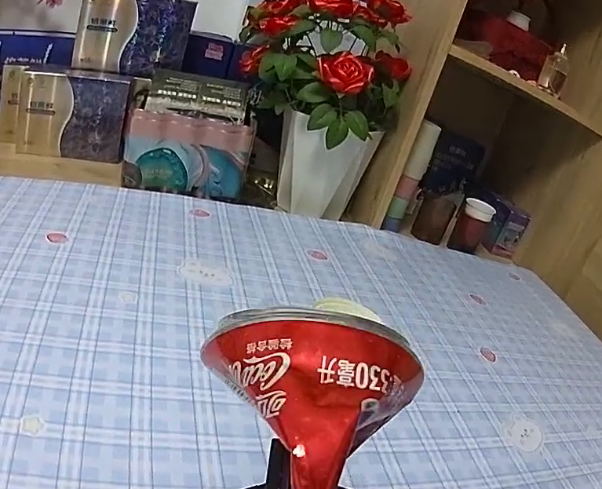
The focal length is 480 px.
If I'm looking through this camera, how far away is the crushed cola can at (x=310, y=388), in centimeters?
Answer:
9.0 centimeters
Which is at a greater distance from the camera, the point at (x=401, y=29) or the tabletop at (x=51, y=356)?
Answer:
The point at (x=401, y=29)
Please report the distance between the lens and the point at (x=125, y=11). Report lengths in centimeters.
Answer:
77.1 centimeters
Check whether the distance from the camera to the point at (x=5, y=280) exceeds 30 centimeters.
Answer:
Yes
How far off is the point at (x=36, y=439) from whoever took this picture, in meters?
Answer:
0.288 meters
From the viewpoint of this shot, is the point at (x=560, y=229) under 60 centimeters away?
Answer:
No
